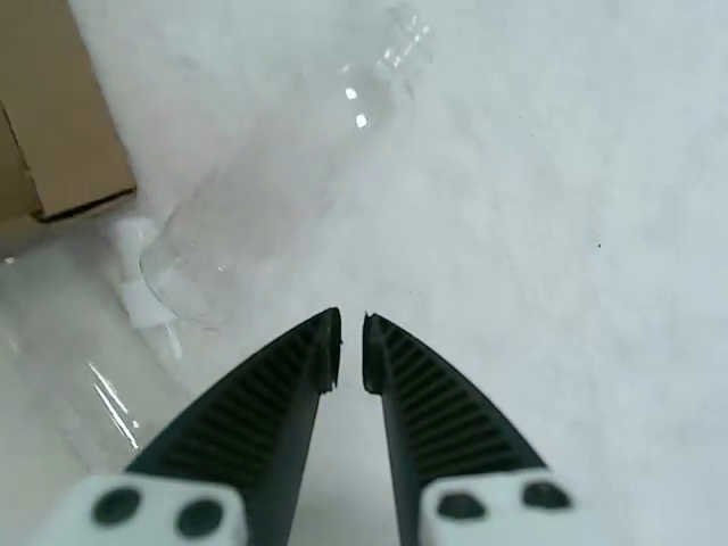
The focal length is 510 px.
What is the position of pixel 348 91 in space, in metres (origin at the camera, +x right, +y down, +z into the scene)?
(-0.009, -0.062, 0.175)

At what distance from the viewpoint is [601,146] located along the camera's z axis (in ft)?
0.56

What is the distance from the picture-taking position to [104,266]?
0.20 meters

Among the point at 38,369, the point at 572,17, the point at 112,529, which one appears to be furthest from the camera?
the point at 38,369

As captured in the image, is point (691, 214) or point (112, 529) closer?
point (112, 529)

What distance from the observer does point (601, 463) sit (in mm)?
206

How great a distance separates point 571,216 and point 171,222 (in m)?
0.15

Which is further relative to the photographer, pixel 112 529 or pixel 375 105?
pixel 375 105

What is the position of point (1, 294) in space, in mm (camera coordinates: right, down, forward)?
(-154, 9, 211)

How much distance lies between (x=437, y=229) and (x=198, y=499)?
129 mm

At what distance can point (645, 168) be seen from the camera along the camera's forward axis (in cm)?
17.1

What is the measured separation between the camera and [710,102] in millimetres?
164

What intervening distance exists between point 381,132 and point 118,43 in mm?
97

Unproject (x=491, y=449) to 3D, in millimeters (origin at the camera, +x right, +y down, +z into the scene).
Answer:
(20, 31, 89)

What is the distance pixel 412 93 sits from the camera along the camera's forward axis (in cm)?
17.2

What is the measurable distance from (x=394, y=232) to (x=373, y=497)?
117 mm

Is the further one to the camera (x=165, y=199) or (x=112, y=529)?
(x=165, y=199)

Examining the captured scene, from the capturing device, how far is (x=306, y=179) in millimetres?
185

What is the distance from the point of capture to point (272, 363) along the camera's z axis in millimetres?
111

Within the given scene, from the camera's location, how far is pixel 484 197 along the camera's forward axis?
0.586 ft

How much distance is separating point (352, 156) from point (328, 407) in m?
0.10

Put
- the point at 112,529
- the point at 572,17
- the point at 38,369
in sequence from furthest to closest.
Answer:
the point at 38,369 → the point at 572,17 → the point at 112,529

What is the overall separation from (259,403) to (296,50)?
12.5 cm
